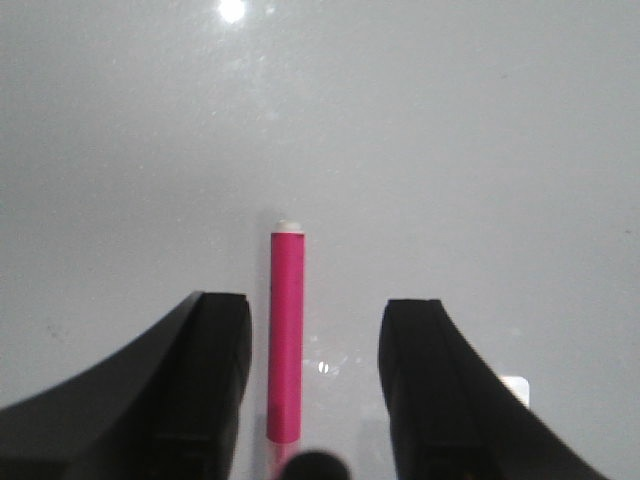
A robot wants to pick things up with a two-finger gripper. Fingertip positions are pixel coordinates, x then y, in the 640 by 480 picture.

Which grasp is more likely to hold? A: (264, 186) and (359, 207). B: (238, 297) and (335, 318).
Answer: B

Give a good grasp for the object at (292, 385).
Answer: [[245, 329], [325, 330]]

